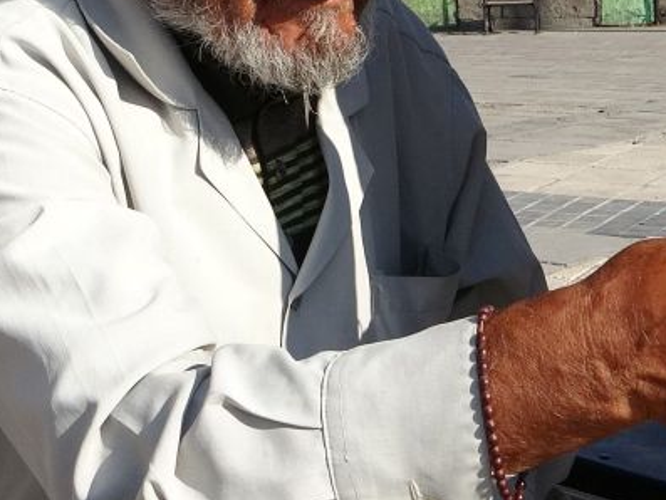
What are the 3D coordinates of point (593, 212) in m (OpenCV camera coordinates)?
(1.09, -0.16, 6.73)

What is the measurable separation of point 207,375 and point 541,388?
0.94 feet

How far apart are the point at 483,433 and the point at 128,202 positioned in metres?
0.61

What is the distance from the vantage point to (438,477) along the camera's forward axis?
1.32 metres

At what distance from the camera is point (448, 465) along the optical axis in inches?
51.6

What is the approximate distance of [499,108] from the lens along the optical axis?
35.8 ft

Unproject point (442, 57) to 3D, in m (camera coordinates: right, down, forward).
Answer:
(0.15, -0.26, 2.14)

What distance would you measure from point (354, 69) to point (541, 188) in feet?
18.4

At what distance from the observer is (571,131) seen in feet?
31.0

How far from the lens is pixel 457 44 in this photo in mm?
17297

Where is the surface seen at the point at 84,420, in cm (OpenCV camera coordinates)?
(-21, 14, 140)

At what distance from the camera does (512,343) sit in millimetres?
1280

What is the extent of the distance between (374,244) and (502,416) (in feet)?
2.34

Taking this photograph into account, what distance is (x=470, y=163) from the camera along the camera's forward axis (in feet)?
6.91

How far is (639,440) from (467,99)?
64 cm

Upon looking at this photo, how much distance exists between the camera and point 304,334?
6.09ft

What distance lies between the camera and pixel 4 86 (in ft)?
5.39
